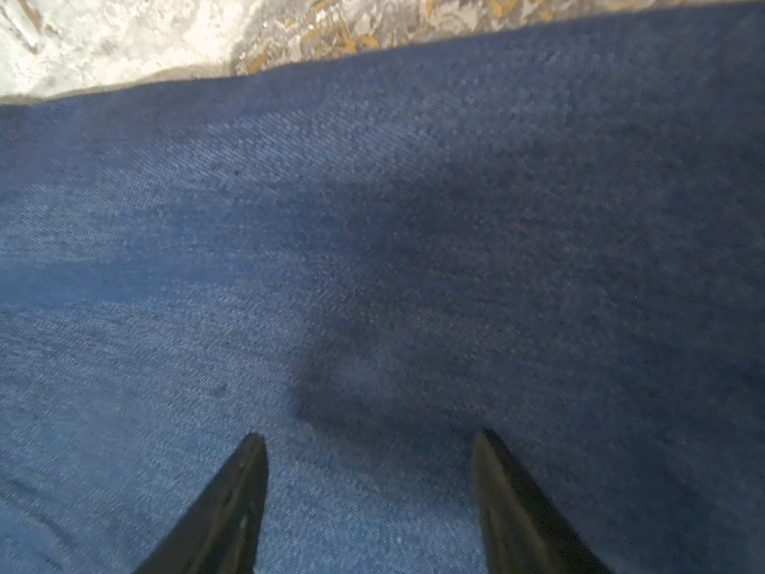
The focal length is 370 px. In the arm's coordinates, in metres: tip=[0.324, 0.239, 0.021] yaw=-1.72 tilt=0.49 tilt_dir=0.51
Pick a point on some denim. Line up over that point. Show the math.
Denim: pixel (586, 237)
Going straight down, the gripper lands at: (383, 439)
Gap right in the picture ≈ 0.047 m
Gap up in the picture ≈ 0.053 m
Picture right, in the arm's axes = (cos(yaw), sin(yaw)) = (cos(-1.72), sin(-1.72)) = (-0.149, -0.989)
Picture up, in the arm's axes = (-sin(yaw), cos(yaw)) = (0.989, -0.149)
Move = gap right · picture right + gap up · picture up = 0.047 · (-0.149, -0.989) + 0.053 · (0.989, -0.149) = (0.045, -0.054) m
Goal = tip + move = (0.324, 0.239) + (0.045, -0.054) = (0.369, 0.185) m
Length of the move = √(0.045² + (-0.054)²) = 0.070 m
Lined up before the move (within 0.02 m)? 0.070 ≥ 0.02, so no
